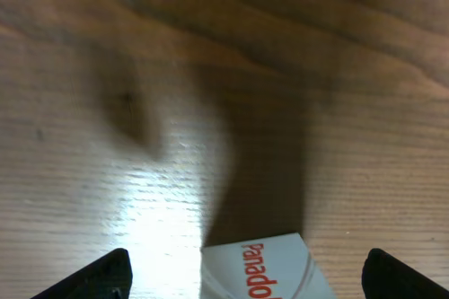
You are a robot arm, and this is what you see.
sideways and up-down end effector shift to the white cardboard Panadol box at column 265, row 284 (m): right by 0.009; down by 0.021
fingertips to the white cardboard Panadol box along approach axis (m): 0.011
